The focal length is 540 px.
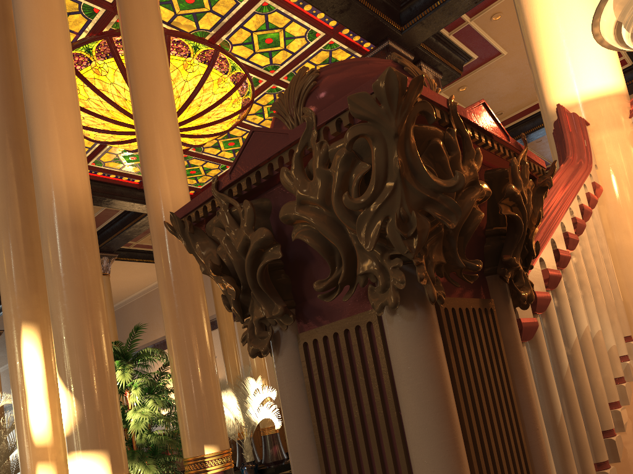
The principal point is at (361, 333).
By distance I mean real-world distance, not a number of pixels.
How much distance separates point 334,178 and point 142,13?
490cm

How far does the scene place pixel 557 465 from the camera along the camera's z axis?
1.30 m

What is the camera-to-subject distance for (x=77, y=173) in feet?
12.2

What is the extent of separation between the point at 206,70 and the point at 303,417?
7.81 meters

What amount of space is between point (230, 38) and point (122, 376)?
520 centimetres

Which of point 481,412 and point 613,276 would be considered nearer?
point 481,412

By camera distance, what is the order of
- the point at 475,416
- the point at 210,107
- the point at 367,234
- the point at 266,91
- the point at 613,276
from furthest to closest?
the point at 266,91
the point at 210,107
the point at 613,276
the point at 475,416
the point at 367,234

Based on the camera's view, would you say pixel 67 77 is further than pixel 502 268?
Yes

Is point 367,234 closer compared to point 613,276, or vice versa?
point 367,234

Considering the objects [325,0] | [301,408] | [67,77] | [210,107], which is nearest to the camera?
[301,408]

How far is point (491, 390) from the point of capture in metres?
0.79

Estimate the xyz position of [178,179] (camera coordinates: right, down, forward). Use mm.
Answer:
(-1477, -1237, 4346)

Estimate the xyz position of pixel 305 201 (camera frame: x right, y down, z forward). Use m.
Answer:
(-0.07, -0.17, 0.68)

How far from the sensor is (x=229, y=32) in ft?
23.3

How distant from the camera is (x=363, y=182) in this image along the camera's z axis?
2.15 ft

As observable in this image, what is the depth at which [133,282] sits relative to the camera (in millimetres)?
17561

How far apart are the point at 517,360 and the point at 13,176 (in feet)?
15.2

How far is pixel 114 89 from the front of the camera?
7160mm

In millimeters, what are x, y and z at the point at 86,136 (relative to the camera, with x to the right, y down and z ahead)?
(-4295, -3067, 8402)

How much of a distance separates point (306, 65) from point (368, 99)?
8.47m

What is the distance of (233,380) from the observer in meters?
11.3

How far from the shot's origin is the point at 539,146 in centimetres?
1303

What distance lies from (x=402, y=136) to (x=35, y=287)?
434 cm
